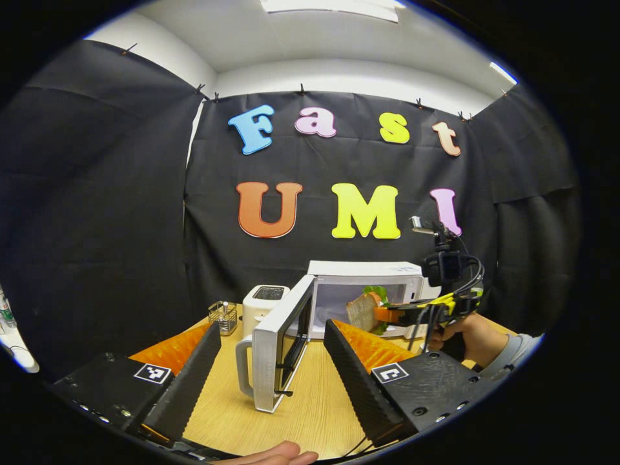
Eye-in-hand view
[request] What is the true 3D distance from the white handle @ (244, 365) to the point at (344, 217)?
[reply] distance from the white handle @ (244, 365) to the point at (344, 217) is roughly 0.810 meters
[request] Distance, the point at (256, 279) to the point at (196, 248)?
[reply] Taking depth into account, the point at (256, 279) and the point at (196, 248) are 0.342 meters apart.
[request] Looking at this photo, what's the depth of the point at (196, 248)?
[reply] Seen from the camera, the point at (196, 248) lies at a depth of 0.890 meters.
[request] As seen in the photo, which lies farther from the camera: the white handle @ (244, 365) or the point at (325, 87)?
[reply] Comparing the point at (325, 87) and the white handle @ (244, 365), the more distant object is the point at (325, 87).
